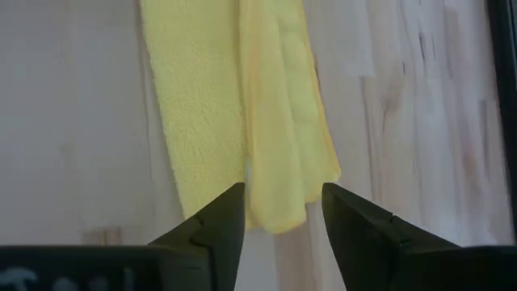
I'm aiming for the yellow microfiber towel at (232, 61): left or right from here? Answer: Left for the yellow microfiber towel at (232, 61).
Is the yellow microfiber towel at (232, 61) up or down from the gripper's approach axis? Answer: Move the gripper up.
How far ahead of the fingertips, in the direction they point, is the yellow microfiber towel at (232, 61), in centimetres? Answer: Close to 12.4 cm.
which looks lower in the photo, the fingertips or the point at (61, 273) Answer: The point at (61, 273) is lower in the photo.
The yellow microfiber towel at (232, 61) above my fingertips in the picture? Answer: Yes.
